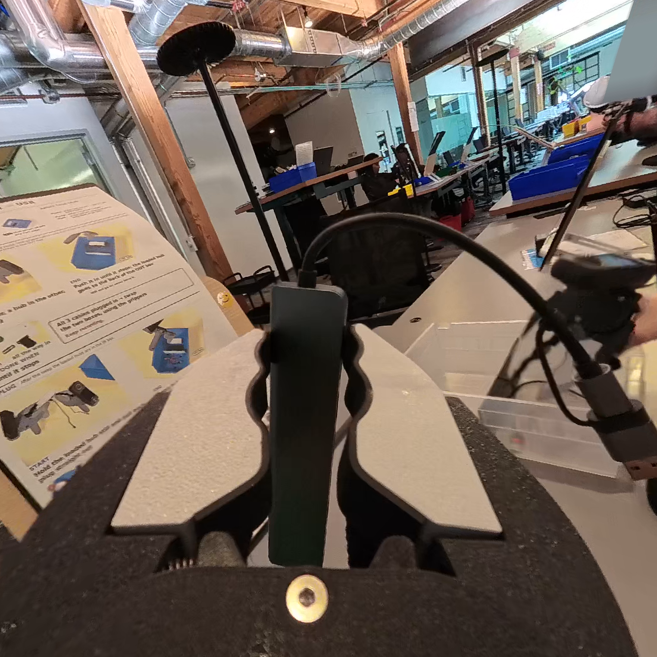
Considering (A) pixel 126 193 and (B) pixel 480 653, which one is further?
(A) pixel 126 193

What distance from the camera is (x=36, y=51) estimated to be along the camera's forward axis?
7.825 ft

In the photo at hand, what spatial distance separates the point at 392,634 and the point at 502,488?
38 millimetres

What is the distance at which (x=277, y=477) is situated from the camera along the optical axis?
137 millimetres

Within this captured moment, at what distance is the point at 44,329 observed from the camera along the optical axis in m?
0.352

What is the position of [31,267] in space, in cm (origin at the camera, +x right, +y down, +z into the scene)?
(-33.4, -6.7, 37.8)

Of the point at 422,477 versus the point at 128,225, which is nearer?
the point at 422,477

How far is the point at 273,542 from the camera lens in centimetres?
14.3

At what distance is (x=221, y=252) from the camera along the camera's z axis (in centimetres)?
313.8

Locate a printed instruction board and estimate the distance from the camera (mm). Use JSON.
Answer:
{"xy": [32, 308], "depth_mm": 355}

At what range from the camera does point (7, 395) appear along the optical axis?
312 mm

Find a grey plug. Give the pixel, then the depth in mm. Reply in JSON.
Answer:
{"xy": [632, 438], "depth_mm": 293}

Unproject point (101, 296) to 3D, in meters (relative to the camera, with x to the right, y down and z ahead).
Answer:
(-0.268, -0.036, 0.400)

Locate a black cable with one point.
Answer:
(478, 250)

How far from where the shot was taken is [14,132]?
304.3 centimetres

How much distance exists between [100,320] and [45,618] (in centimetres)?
41.2

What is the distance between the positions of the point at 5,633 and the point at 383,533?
0.061 m

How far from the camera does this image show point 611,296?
403mm

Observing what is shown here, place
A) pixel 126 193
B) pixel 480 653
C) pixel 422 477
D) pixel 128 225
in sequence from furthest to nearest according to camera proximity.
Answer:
pixel 126 193 → pixel 128 225 → pixel 422 477 → pixel 480 653

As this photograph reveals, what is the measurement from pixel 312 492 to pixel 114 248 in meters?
0.436

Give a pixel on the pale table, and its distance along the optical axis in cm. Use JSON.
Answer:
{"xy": [623, 577], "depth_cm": 30.5}
